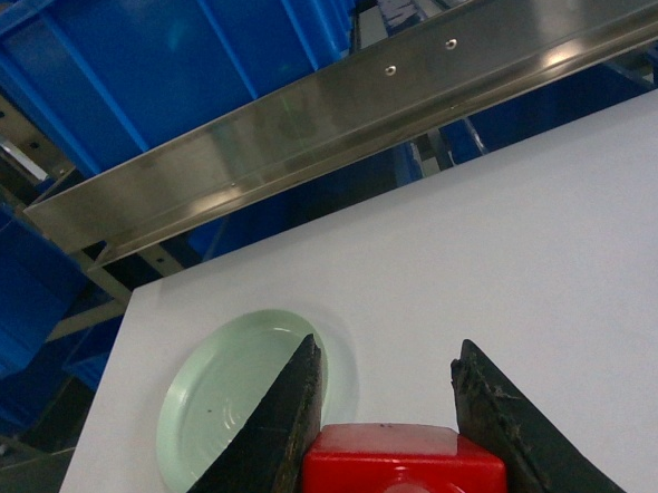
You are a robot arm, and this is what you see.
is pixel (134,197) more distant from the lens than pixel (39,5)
Yes.
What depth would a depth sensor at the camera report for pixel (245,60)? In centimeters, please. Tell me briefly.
The depth is 41.5 centimetres.
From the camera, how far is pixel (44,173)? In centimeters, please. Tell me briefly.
Pixel (44,173) sits about 62.7 centimetres away.
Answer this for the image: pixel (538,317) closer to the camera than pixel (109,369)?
Yes.
